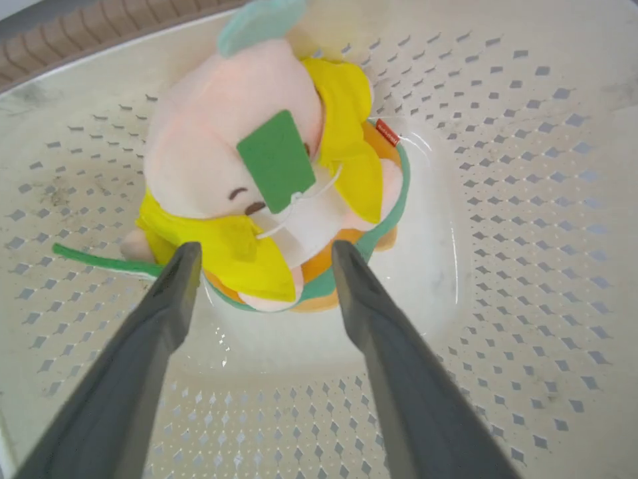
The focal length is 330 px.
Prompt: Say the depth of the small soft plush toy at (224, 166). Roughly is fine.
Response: ~0.11 meters

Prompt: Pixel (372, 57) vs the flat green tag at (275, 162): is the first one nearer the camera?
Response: No

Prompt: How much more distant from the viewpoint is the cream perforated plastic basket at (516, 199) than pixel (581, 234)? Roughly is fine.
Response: ~0.03 meters

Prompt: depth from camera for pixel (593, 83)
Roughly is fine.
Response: ~0.14 meters

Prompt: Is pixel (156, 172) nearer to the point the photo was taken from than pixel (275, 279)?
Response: Yes

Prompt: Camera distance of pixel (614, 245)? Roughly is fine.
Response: ~0.16 meters

